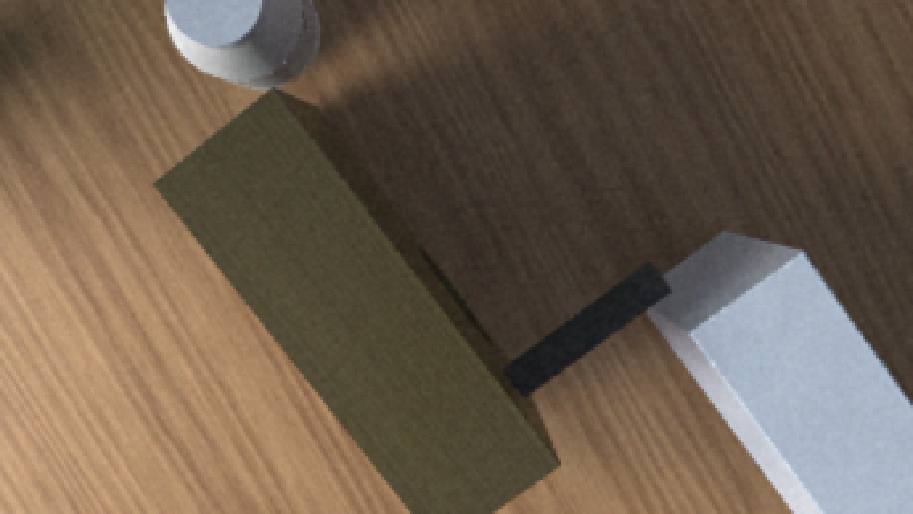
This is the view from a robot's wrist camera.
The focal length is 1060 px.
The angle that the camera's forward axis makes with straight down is 6°.
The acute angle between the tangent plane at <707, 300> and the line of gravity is 0°.
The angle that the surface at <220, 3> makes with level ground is 0°.
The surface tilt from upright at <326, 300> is 90°.
